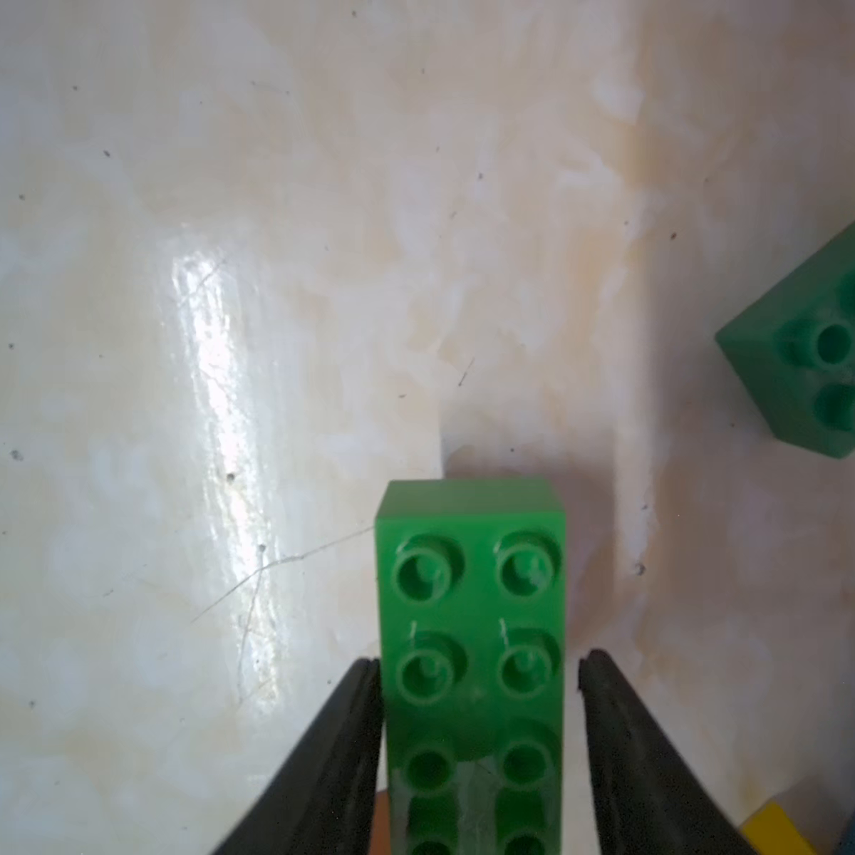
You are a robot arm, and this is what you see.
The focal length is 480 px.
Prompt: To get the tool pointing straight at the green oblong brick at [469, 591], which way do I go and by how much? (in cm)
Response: Jog 0.3 centimeters left and 2.9 centimeters up.

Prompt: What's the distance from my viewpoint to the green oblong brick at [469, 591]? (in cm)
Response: Depth: 7.8 centimeters.

